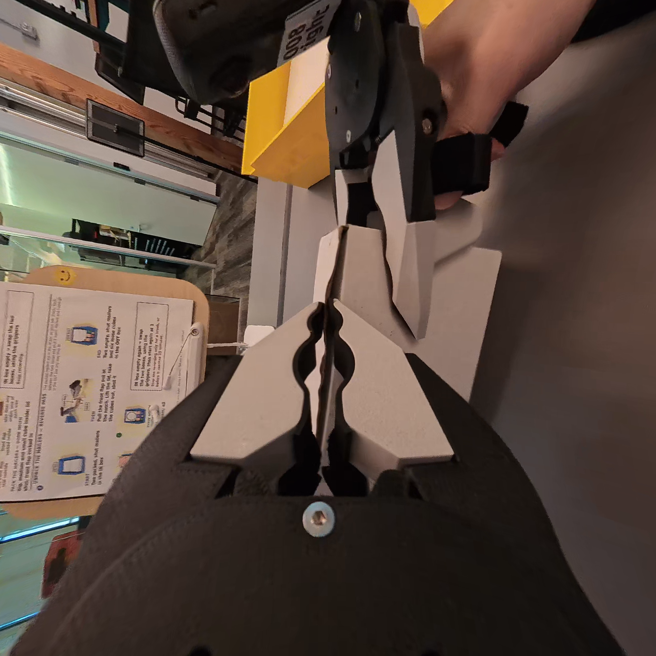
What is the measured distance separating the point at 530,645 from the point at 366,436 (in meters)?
0.039

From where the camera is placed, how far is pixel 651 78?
0.149 metres

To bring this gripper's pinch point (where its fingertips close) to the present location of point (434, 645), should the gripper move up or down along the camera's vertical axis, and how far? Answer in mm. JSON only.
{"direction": "down", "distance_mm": 58}

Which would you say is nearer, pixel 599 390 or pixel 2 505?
pixel 599 390

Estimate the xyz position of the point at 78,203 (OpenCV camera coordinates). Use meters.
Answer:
(-3.172, -1.587, 3.497)

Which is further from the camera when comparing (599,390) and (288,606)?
(599,390)

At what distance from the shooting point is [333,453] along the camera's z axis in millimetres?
148

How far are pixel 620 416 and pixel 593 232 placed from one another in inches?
4.16

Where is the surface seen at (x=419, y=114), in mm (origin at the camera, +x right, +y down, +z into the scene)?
(36, -85, 109)

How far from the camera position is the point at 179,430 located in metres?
0.071

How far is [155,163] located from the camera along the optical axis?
3.436 metres

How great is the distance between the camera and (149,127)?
2301 millimetres

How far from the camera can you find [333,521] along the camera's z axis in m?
0.051

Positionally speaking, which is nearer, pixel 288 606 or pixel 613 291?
pixel 288 606

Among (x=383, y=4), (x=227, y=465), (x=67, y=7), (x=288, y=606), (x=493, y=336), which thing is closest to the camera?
(x=288, y=606)

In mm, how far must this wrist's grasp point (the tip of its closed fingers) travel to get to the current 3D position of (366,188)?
89

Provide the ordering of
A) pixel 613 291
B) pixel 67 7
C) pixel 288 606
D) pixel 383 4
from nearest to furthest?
pixel 288 606
pixel 383 4
pixel 613 291
pixel 67 7

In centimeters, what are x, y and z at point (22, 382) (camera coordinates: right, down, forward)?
(-40.0, 7.2, 36.0)

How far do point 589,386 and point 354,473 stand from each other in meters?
0.145

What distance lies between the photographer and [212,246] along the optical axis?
4.085 metres

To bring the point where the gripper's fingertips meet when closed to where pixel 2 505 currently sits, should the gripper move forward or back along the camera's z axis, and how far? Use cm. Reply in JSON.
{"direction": "forward", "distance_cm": 20.4}

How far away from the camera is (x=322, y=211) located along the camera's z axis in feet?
1.327

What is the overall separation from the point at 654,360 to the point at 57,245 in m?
5.671

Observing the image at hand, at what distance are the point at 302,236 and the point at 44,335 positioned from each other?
0.379 meters

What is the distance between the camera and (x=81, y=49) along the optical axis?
3.431m

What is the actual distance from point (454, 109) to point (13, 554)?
5.908 m

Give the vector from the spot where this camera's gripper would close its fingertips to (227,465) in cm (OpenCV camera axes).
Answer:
(-2.3, 4.6, -8.9)
